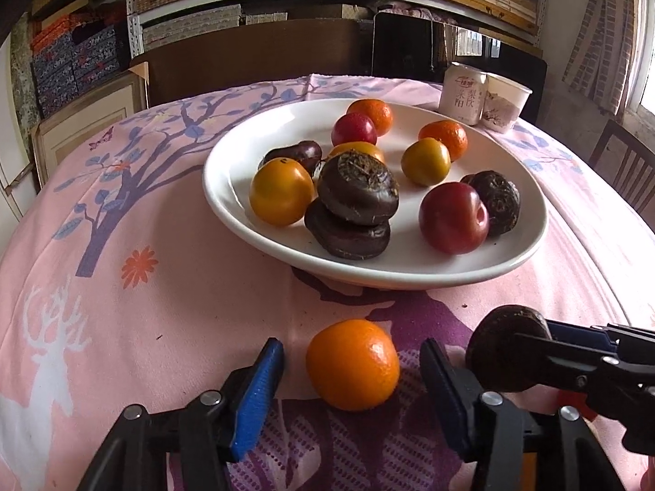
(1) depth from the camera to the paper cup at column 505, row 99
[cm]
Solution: 29.8cm.
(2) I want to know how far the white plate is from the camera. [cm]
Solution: It's 15.3cm away.
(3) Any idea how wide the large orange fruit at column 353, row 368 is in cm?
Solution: I'd estimate 3.4cm.
